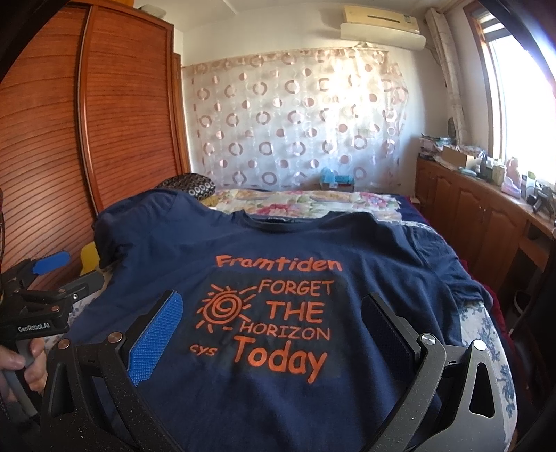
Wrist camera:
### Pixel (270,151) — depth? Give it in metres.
About 2.04 meters.

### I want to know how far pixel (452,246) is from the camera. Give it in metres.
About 1.22 meters.

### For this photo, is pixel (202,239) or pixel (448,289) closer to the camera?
Pixel (448,289).

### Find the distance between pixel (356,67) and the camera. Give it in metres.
About 1.47 meters.

